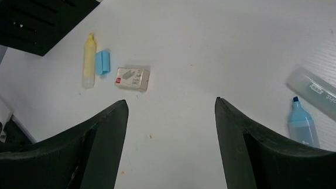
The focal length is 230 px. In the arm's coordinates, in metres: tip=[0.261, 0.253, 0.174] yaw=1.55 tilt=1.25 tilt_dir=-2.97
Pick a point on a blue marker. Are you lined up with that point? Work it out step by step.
Blue marker: pixel (301, 126)
Spot straight below the gripper: (238, 125)
Gap right in the image: about 0.067 m
Gap up in the image: about -0.006 m
Image right, in the arm's axes = (cos(yaw), sin(yaw)) = (cos(1.55), sin(1.55)) = (0.021, 1.000)
Image up, in the arm's axes = (-sin(yaw), cos(yaw)) = (-1.000, 0.021)
Move = gap right * image right + gap up * image up = 0.067 * (0.021, 1.000) + (-0.006) * (-1.000, 0.021) = (0.007, 0.067) m
New position = tip + move = (0.261, 0.253) + (0.007, 0.067) = (0.268, 0.320) m
Length of the move = sqrt(0.007^2 + 0.067^2) = 0.067 m
Lined up (within 0.02 m)? 0.067 >= 0.02, so no
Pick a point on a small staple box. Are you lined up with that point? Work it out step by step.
Small staple box: pixel (131, 78)
Spot straight below the gripper: (238, 125)
Gap right in the image: about -0.149 m
Gap up in the image: about 0.077 m
Image right, in the arm's axes = (cos(yaw), sin(yaw)) = (cos(1.55), sin(1.55)) = (0.021, 1.000)
Image up, in the arm's axes = (-sin(yaw), cos(yaw)) = (-1.000, 0.021)
Move = gap right * image right + gap up * image up = -0.149 * (0.021, 1.000) + 0.077 * (-1.000, 0.021) = (-0.080, -0.147) m
New position = tip + move = (0.261, 0.253) + (-0.080, -0.147) = (0.181, 0.106) m
Length of the move = sqrt((-0.080)^2 + (-0.147)^2) = 0.167 m
Lined up (within 0.02 m)? 0.167 >= 0.02, so no
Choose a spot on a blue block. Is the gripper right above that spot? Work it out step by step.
Blue block: pixel (102, 60)
Spot straight below the gripper: (238, 125)
Gap right in the image: about -0.212 m
Gap up in the image: about 0.117 m
Image right, in the arm's axes = (cos(yaw), sin(yaw)) = (cos(1.55), sin(1.55)) = (0.021, 1.000)
Image up, in the arm's axes = (-sin(yaw), cos(yaw)) = (-1.000, 0.021)
Move = gap right * image right + gap up * image up = -0.212 * (0.021, 1.000) + 0.117 * (-1.000, 0.021) = (-0.121, -0.210) m
New position = tip + move = (0.261, 0.253) + (-0.121, -0.210) = (0.140, 0.043) m
Length of the move = sqrt((-0.121)^2 + (-0.210)^2) = 0.242 m
Lined up (within 0.02 m)? 0.242 >= 0.02, so no
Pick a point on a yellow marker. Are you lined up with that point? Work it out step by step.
Yellow marker: pixel (89, 60)
Spot straight below the gripper: (238, 125)
Gap right in the image: about -0.248 m
Gap up in the image: about 0.125 m
Image right, in the arm's axes = (cos(yaw), sin(yaw)) = (cos(1.55), sin(1.55)) = (0.021, 1.000)
Image up, in the arm's axes = (-sin(yaw), cos(yaw)) = (-1.000, 0.021)
Move = gap right * image right + gap up * image up = -0.248 * (0.021, 1.000) + 0.125 * (-1.000, 0.021) = (-0.130, -0.245) m
New position = tip + move = (0.261, 0.253) + (-0.130, -0.245) = (0.131, 0.008) m
Length of the move = sqrt((-0.130)^2 + (-0.245)^2) = 0.277 m
Lined up (within 0.02 m)? 0.277 >= 0.02, so no
